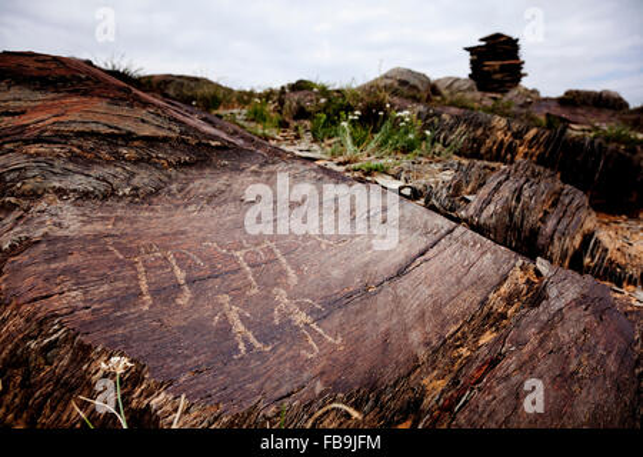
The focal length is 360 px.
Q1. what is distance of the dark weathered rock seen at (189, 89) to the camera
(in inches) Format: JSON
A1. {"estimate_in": 166.9}

